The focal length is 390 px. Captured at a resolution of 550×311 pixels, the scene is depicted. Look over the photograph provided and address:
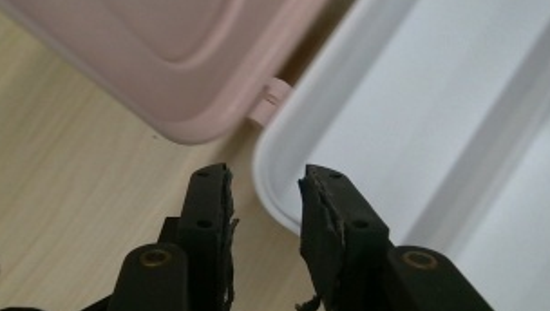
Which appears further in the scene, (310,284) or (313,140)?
(310,284)

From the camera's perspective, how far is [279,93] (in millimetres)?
160

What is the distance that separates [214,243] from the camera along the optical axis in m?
0.075

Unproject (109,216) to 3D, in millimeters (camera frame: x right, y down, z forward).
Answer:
(-124, 45, 279)

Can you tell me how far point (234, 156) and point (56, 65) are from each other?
16.7 centimetres

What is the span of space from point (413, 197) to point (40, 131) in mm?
277

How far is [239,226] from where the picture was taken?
275mm

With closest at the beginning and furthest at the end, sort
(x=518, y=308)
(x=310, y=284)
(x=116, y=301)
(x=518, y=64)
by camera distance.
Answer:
(x=116, y=301)
(x=518, y=308)
(x=518, y=64)
(x=310, y=284)

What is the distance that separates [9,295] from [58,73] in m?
0.178

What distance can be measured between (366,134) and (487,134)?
0.163 feet

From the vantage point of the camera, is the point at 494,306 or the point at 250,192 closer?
the point at 494,306

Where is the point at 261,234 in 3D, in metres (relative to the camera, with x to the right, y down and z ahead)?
(-0.010, 0.055, 0.274)

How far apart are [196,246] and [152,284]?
0.047 feet

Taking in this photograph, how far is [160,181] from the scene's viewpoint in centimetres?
28.4

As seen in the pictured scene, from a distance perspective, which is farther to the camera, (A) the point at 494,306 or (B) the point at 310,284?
(B) the point at 310,284

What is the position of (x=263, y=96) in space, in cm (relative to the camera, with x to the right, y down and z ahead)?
(-0.5, -2.4, 16.2)

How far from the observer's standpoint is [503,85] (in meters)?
0.181

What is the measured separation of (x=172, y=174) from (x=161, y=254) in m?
0.221

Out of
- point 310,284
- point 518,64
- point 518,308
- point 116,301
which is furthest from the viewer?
point 310,284

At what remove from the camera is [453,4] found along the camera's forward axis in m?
0.191

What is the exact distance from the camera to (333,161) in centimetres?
17.8

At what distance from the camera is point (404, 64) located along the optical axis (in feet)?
0.610

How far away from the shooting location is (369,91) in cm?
18.4
